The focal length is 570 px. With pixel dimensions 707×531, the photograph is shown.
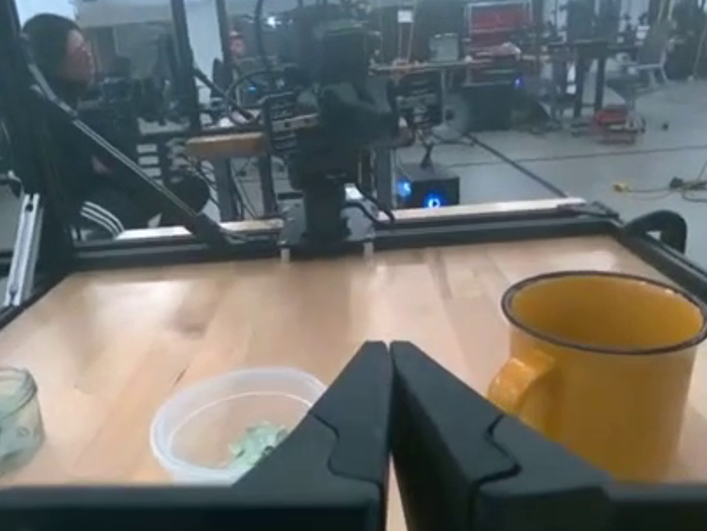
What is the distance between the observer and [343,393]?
79 mm

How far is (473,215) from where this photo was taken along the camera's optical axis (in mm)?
795

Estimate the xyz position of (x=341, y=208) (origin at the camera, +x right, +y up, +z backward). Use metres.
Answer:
(-0.017, 0.073, -0.735)

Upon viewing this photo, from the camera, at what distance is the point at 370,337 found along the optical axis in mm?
514

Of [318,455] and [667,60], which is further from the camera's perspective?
[667,60]

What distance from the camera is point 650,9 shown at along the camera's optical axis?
4747 mm

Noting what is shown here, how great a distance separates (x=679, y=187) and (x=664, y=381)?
420.8cm

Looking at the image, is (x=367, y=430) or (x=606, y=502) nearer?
(x=606, y=502)

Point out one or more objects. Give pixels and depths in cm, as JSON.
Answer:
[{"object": "table", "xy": [114, 334], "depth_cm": 55.5}]

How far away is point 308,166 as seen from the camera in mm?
704

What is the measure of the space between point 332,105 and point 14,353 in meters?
0.388

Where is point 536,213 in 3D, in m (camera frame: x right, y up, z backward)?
(0.250, 0.070, -0.779)

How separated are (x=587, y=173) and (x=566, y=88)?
3.522 ft

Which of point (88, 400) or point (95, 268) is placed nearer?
point (88, 400)

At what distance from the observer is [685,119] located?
15.714ft

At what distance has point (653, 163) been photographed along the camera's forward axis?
438.3cm

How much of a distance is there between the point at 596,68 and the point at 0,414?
17.717ft

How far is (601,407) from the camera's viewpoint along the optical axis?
295mm
